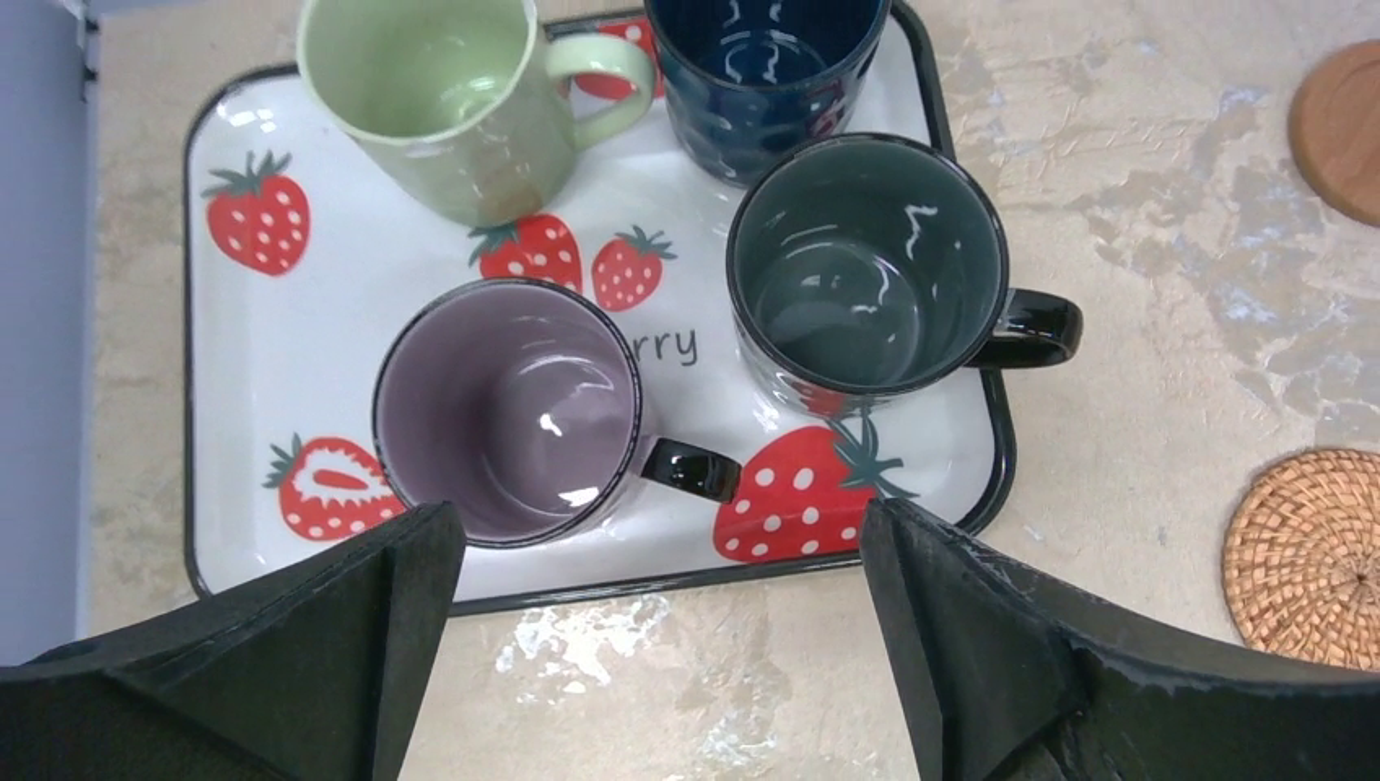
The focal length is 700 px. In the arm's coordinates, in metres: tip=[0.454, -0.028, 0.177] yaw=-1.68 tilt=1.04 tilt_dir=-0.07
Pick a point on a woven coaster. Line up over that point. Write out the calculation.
Woven coaster: pixel (1301, 552)
Going straight down, the gripper lands at: (705, 532)
Gap right in the image ≈ 0.245 m
Gap up in the image ≈ -0.008 m
Image right, in the arm's axes = (cos(yaw), sin(yaw)) = (cos(-1.68), sin(-1.68)) = (-0.109, -0.994)
Image up, in the arm's axes = (-sin(yaw), cos(yaw)) = (0.994, -0.109)
Move = gap right × image right + gap up × image up = 0.245 × (-0.109, -0.994) + (-0.008) × (0.994, -0.109) = (-0.035, -0.243) m
New position = tip + move = (0.454, -0.028) + (-0.035, -0.243) = (0.419, -0.271) m
Length of the move = √((-0.035)² + (-0.243)²) = 0.246 m
Lined up before the move (within 0.02 m)? 0.246 ≥ 0.02, so no
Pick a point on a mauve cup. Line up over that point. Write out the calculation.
Mauve cup: pixel (515, 435)
Going straight down, the gripper lands at: (705, 532)
Gap right in the image ≈ -0.082 m
Gap up in the image ≈ 0.041 m
Image right, in the arm's axes = (cos(yaw), sin(yaw)) = (cos(-1.68), sin(-1.68)) = (-0.109, -0.994)
Image up, in the arm's axes = (-sin(yaw), cos(yaw)) = (0.994, -0.109)
Move = gap right × image right + gap up × image up = -0.082 × (-0.109, -0.994) + 0.041 × (0.994, -0.109) = (0.050, 0.077) m
New position = tip + move = (0.454, -0.028) + (0.050, 0.077) = (0.504, 0.049) m
Length of the move = √(0.050² + 0.077²) = 0.092 m
Lined up before the move (within 0.02 m)? 0.092 ≥ 0.02, so no
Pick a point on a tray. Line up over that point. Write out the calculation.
Tray: pixel (300, 309)
Going straight down, the gripper lands at: (705, 532)
Gap right in the image ≈ -0.191 m
Gap up in the image ≈ 0.103 m
Image right, in the arm's axes = (cos(yaw), sin(yaw)) = (cos(-1.68), sin(-1.68)) = (-0.109, -0.994)
Image up, in the arm's axes = (-sin(yaw), cos(yaw)) = (0.994, -0.109)
Move = gap right × image right + gap up × image up = -0.191 × (-0.109, -0.994) + 0.103 × (0.994, -0.109) = (0.123, 0.179) m
New position = tip + move = (0.454, -0.028) + (0.123, 0.179) = (0.577, 0.151) m
Length of the move = √(0.123² + 0.179²) = 0.217 m
Lined up before the move (within 0.02 m)? 0.217 ≥ 0.02, so no
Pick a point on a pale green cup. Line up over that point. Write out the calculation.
Pale green cup: pixel (438, 74)
Going straight down, the gripper lands at: (705, 532)
Gap right in the image ≈ -0.118 m
Gap up in the image ≈ 0.200 m
Image right, in the arm's axes = (cos(yaw), sin(yaw)) = (cos(-1.68), sin(-1.68)) = (-0.109, -0.994)
Image up, in the arm's axes = (-sin(yaw), cos(yaw)) = (0.994, -0.109)
Move = gap right × image right + gap up × image up = -0.118 × (-0.109, -0.994) + 0.200 × (0.994, -0.109) = (0.212, 0.095) m
New position = tip + move = (0.454, -0.028) + (0.212, 0.095) = (0.666, 0.067) m
Length of the move = √(0.212² + 0.095²) = 0.232 m
Lined up before the move (within 0.02 m)? 0.232 ≥ 0.02, so no
